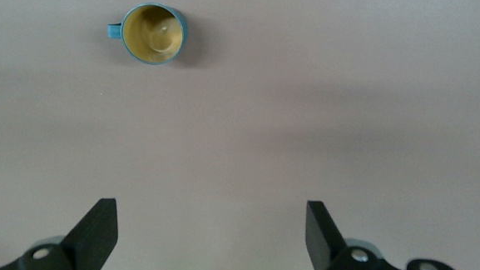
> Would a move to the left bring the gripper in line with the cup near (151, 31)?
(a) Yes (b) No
a
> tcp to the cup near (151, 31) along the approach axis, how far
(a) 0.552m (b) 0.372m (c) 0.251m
b
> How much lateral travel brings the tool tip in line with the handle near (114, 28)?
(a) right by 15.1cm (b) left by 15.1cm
b
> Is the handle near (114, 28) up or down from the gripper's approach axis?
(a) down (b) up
b
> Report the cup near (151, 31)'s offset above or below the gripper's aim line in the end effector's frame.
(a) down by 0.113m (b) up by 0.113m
b
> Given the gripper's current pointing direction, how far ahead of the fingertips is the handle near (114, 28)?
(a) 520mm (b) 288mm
b
